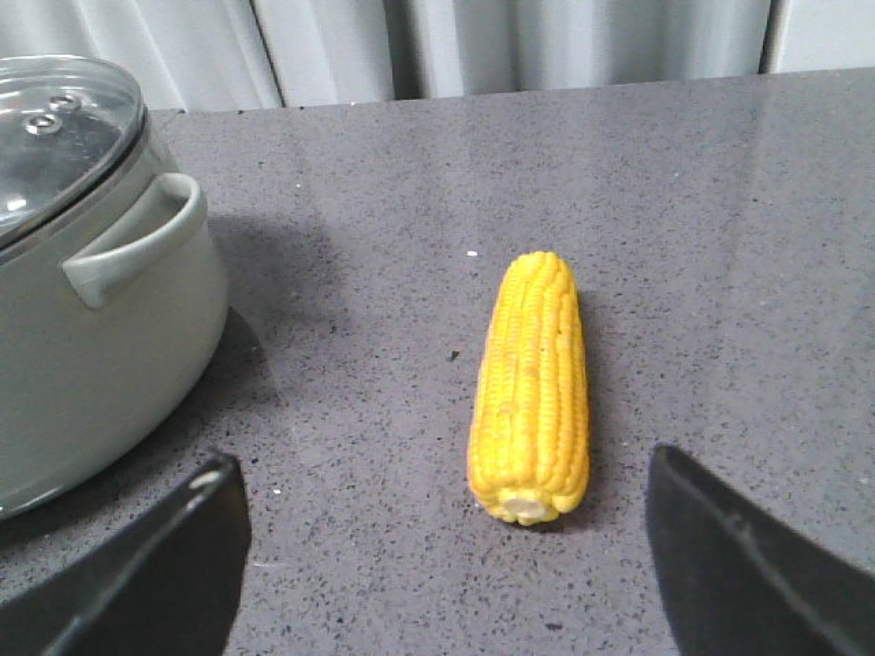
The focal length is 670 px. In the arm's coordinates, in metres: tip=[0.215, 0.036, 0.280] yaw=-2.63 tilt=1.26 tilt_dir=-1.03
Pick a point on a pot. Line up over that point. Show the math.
Pot: pixel (114, 283)
Going straight down, the gripper lands: below the picture
Gap right in the picture ≈ -0.144 m
Gap up in the picture ≈ 0.164 m
Picture right, in the arm's axes = (cos(yaw), sin(yaw)) = (cos(-2.63), sin(-2.63)) = (-0.872, -0.490)
Picture up, in the arm's axes = (-sin(yaw), cos(yaw)) = (0.490, -0.872)
Move = gap right × picture right + gap up × picture up = -0.144 × (-0.872, -0.490) + 0.164 × (0.490, -0.872) = (0.206, -0.072) m
Goal = tip + move = (0.215, 0.036) + (0.206, -0.072) = (0.421, -0.036) m
Length of the move = √(0.206² + (-0.072)²) = 0.218 m
Lined up before the move (within 0.02 m)? 0.218 ≥ 0.02, so no
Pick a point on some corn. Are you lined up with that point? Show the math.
Corn: pixel (529, 427)
Going straight down, the gripper lands: below the picture
Gap right in the picture ≈ 0.024 m
Gap up in the picture ≈ 0.114 m
Picture right, in the arm's axes = (cos(yaw), sin(yaw)) = (cos(-2.63), sin(-2.63)) = (-0.872, -0.490)
Picture up, in the arm's axes = (-sin(yaw), cos(yaw)) = (0.490, -0.872)
Move = gap right × picture right + gap up × picture up = 0.024 × (-0.872, -0.490) + 0.114 × (0.490, -0.872) = (0.035, -0.111) m
Goal = tip + move = (0.215, 0.036) + (0.035, -0.111) = (0.250, -0.075) m
Length of the move = √(0.035² + (-0.111)²) = 0.116 m
Lined up (within 0.02 m)? 0.116 ≥ 0.02, so no
